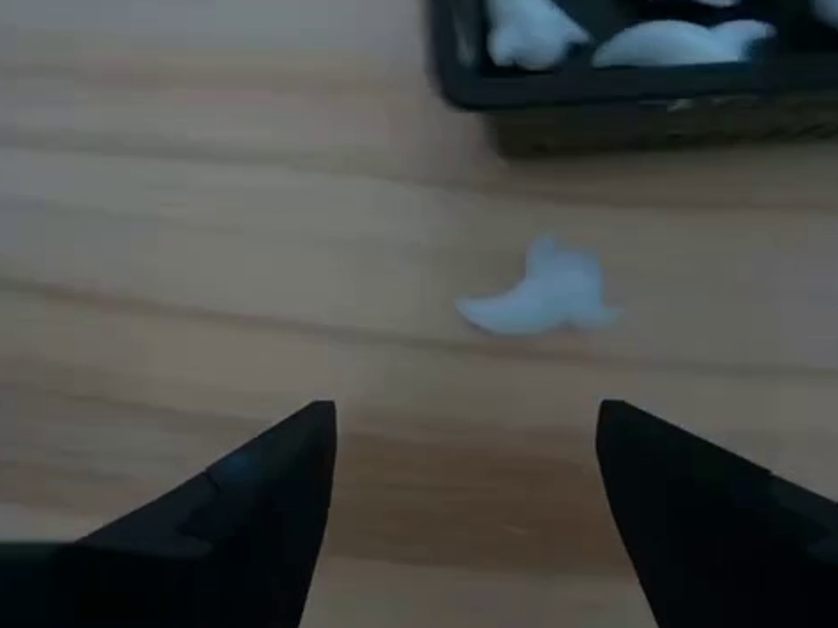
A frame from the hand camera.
From the hand's current position, the white ghost near (551, 300) is to the right.
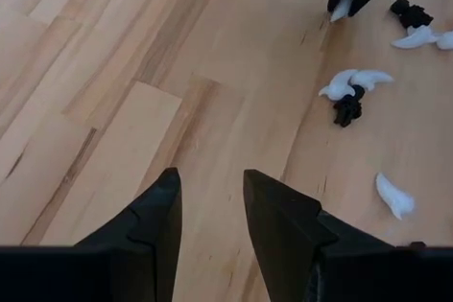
From the hand's current position, the white ghost near (398, 200) is to the right.
